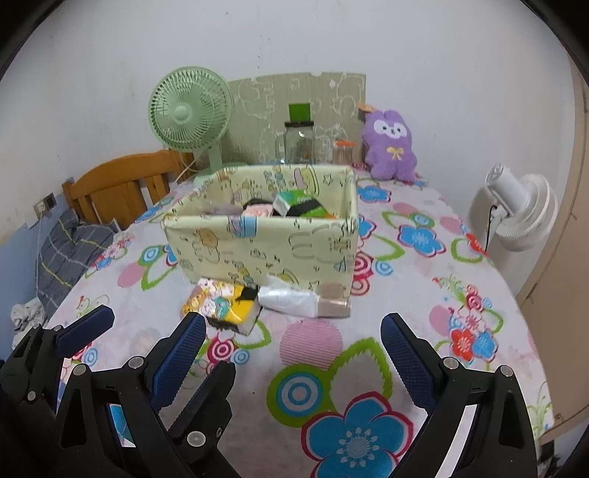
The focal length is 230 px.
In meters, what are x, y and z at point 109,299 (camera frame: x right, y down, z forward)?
(-0.266, 0.069, 0.243)

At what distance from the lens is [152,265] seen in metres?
0.298

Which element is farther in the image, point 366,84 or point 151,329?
point 366,84

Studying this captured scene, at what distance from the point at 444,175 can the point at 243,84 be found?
683mm

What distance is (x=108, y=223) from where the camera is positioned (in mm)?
844

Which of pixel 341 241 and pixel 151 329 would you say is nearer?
pixel 341 241

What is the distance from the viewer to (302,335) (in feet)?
0.658

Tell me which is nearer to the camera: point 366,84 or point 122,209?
point 366,84

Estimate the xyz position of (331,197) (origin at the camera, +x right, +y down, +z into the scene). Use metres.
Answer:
(0.053, -0.075, 0.303)

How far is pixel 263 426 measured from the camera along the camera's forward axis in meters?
0.134

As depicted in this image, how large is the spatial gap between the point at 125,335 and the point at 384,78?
0.775 metres

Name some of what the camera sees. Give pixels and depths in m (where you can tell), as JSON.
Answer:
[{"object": "box", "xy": [265, 250], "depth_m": 0.198}, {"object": "green tissue pack", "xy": [295, 200], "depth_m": 0.268}, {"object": "white fan", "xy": [523, 206]}, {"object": "table", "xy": [460, 257], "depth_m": 0.263}]

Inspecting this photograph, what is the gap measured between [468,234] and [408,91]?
0.453 metres

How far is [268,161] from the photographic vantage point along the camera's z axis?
0.658 meters

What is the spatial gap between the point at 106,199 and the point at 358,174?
1056 mm

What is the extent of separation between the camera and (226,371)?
0.089 m

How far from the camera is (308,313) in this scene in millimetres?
209

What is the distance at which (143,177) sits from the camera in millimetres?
687
